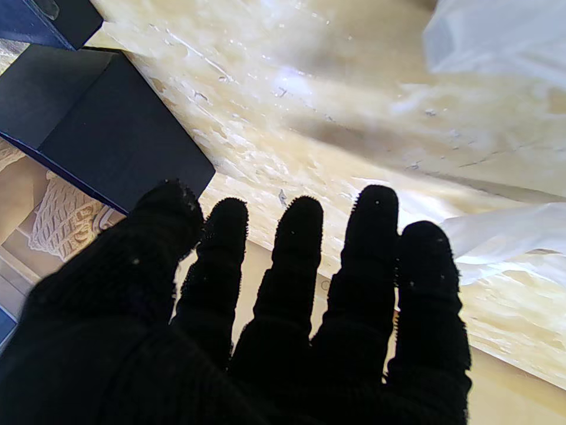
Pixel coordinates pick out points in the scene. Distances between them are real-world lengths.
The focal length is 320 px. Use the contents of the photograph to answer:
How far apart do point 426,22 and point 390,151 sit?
63mm

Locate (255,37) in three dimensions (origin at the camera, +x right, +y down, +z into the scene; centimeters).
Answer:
(-1.1, -6.8, 12.6)

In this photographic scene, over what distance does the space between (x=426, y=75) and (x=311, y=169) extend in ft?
0.323

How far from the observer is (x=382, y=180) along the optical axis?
175mm

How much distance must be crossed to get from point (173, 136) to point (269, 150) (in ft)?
0.264

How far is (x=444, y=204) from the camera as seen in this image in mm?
167

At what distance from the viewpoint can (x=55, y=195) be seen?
646mm

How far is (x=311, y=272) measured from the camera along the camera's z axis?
13.2 centimetres

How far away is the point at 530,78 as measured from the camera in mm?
95

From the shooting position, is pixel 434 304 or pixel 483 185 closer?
pixel 434 304

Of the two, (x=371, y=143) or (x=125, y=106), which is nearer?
(x=371, y=143)

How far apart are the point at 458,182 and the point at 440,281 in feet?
0.173

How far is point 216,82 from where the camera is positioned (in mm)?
166

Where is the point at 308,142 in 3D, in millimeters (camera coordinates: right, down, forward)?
(13, -37, 175)

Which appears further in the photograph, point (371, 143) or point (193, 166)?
point (193, 166)

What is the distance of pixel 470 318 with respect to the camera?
0.994 feet

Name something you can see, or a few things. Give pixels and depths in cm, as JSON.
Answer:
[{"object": "lid", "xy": [91, 130], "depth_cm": 18.2}]

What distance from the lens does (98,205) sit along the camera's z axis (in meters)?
0.614
